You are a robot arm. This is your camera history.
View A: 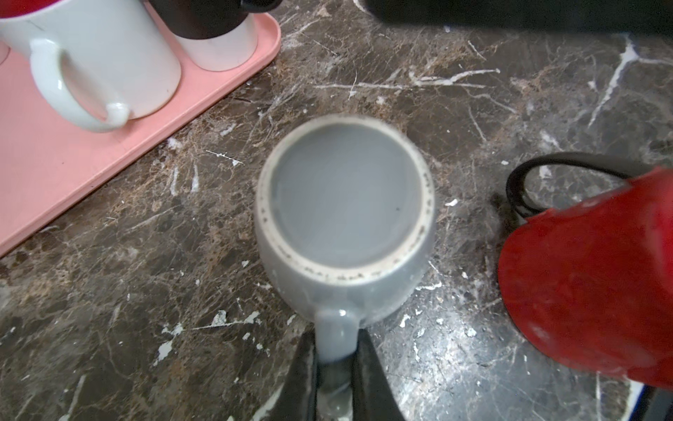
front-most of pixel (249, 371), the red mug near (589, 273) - the red mug near (589, 273)
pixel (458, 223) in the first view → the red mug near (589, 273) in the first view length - 74 millimetres
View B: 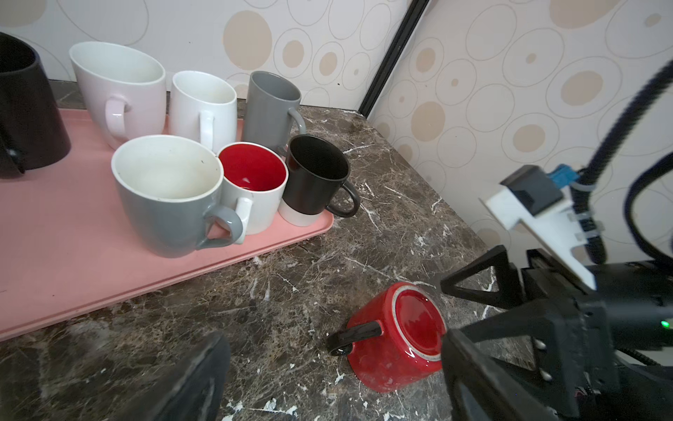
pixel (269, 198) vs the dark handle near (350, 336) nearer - the dark handle near (350, 336)
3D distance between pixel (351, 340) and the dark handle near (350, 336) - 4 millimetres
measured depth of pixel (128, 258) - 239 millimetres
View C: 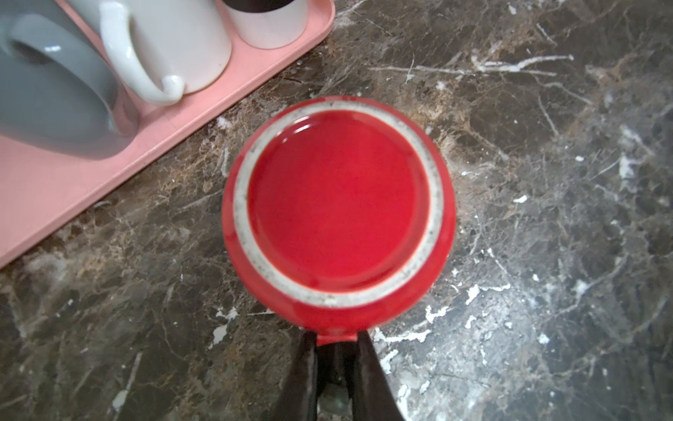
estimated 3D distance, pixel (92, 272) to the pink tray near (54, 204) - 62 millimetres
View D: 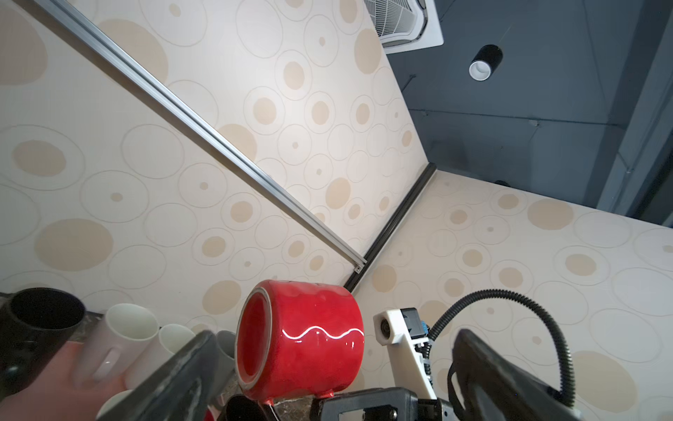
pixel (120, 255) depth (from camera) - 511 millimetres
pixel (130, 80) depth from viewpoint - 430 millimetres
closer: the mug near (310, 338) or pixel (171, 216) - the mug near (310, 338)
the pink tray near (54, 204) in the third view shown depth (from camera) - 174 millimetres
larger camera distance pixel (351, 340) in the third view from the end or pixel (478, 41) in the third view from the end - pixel (478, 41) in the third view from the end
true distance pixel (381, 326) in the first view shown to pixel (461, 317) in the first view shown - 53 millimetres
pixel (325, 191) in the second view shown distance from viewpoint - 305 millimetres
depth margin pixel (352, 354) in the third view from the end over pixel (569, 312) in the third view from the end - 113 millimetres
